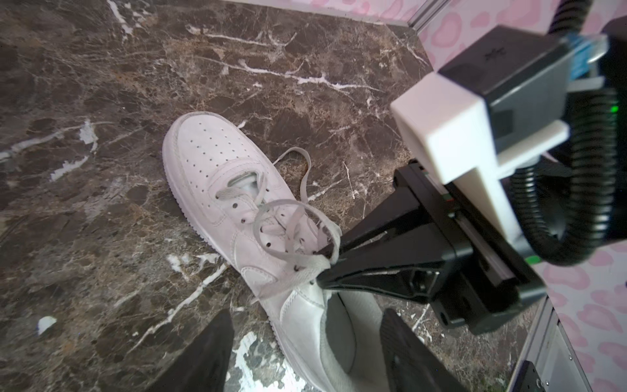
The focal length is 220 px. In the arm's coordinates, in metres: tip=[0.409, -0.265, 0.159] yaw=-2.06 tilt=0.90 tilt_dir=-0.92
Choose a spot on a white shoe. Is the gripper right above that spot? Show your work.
White shoe: at (240, 207)
Where the gripper would land: (232, 297)
Error right in the image ≈ -0.015 m (measured parallel to the ground, though from here the point appears right of the landing spot)
Error up in the image ≈ 0.066 m
Image right, in the arm's axes = (cos(yaw), sin(yaw)) = (cos(-2.06), sin(-2.06)) = (-0.470, -0.883)
Image up, in the arm's axes = (-sin(yaw), cos(yaw)) = (0.883, -0.470)
Move = error right × image right + error up × image up = -0.015 × (-0.470, -0.883) + 0.066 × (0.883, -0.470) = (0.065, -0.018) m
Target = tip + move = (0.409, -0.265) + (0.065, -0.018) = (0.474, -0.283) m
Distance to move = √(0.065² + (-0.018)²) = 0.067 m
Lined up (within 0.02 m)? 0.067 ≥ 0.02, so no
